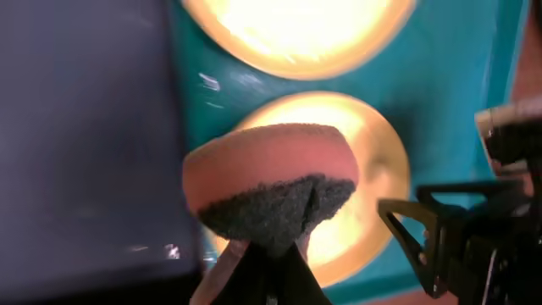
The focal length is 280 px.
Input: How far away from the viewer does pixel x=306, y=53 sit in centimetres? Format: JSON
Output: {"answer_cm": 22.4}
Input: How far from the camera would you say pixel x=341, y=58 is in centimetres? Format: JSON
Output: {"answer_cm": 23.1}
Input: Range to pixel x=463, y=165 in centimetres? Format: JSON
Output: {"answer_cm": 29.3}
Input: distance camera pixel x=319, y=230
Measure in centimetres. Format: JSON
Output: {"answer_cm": 27.5}
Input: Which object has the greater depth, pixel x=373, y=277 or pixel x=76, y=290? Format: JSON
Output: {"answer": "pixel x=373, y=277"}
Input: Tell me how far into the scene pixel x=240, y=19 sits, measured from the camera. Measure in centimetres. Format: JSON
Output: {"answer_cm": 20.4}
